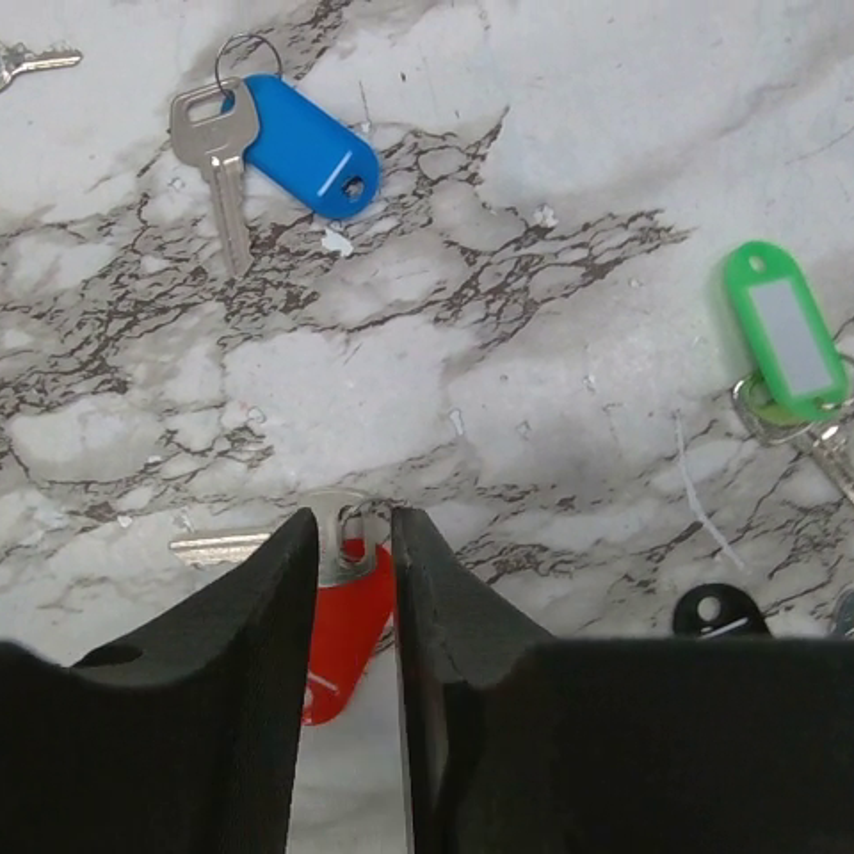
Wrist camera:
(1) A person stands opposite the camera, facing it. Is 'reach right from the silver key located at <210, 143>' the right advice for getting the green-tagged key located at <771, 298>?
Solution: No
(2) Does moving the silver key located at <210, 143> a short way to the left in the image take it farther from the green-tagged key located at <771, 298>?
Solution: Yes
